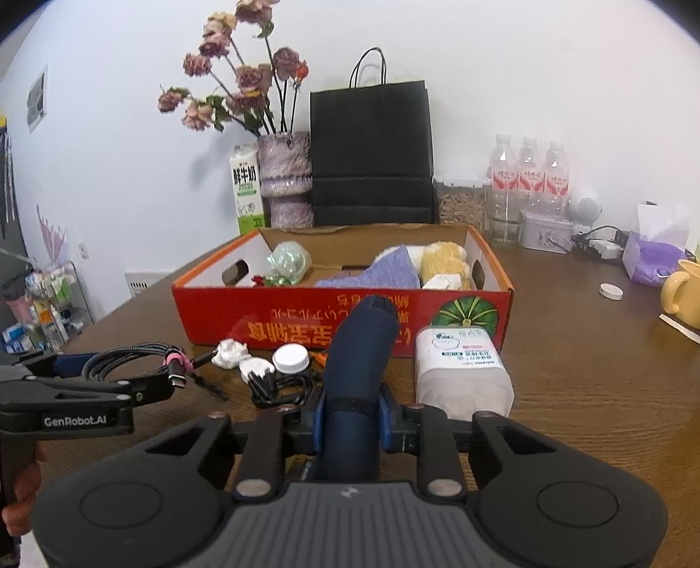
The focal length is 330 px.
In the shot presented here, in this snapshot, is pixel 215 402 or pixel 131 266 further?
pixel 131 266

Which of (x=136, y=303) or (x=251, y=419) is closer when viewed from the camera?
(x=251, y=419)

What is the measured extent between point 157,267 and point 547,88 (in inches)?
54.51

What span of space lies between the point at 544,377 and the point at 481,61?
68.5 cm

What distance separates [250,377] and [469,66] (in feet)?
2.460

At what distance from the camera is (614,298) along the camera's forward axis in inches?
14.35

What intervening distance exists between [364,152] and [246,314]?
0.474m

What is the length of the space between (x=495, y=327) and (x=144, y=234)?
1.260 m

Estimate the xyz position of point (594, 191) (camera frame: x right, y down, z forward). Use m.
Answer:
(0.574, -0.293, 0.564)

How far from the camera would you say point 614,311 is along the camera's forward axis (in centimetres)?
33.9

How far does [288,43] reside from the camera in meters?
0.604

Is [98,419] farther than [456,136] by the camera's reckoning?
No

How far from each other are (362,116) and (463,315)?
20.48 inches

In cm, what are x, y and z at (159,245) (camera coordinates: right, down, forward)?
(-71.7, -26.6, 105.2)

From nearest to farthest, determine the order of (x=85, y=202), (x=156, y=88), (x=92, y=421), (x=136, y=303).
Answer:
(x=92, y=421), (x=136, y=303), (x=156, y=88), (x=85, y=202)

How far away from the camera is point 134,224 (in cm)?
104.5

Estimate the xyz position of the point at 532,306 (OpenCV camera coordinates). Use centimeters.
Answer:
(23.2, -1.3, 36.9)

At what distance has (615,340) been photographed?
0.284 metres

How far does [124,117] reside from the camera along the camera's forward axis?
0.824 metres

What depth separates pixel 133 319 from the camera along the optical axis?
0.419 m

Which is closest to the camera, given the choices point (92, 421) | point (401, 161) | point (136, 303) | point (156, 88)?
point (92, 421)

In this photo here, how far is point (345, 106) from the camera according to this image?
576mm

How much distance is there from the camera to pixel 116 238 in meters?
1.114
